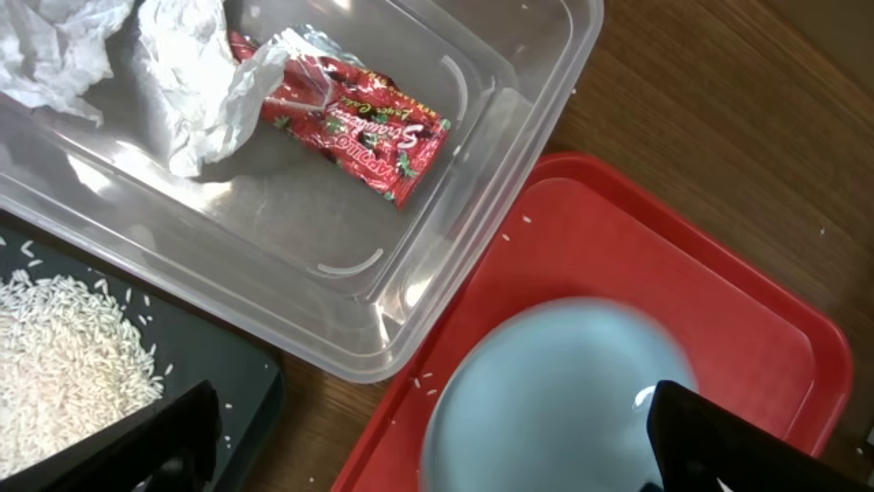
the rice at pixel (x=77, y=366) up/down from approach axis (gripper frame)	9.1 cm down
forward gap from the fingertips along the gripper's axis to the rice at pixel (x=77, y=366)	11.4 cm
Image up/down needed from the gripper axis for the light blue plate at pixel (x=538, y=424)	Down
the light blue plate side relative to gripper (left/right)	Right
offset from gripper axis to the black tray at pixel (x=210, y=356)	12.9 cm left / 9.4 cm down
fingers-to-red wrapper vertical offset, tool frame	3.7 cm up
